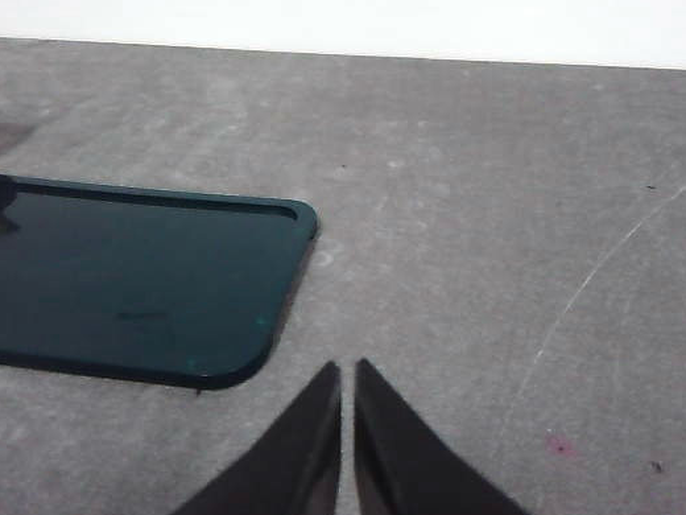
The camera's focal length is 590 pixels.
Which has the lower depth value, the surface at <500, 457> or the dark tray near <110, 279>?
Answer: The surface at <500, 457>
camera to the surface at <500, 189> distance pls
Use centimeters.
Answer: Approximately 43.5 cm
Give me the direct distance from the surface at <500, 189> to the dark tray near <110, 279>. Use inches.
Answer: Approximately 10.7 in
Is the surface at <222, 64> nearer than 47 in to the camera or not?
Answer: Yes
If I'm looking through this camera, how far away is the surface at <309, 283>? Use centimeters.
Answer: Approximately 34.3 cm
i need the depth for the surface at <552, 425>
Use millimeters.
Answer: Approximately 261 mm
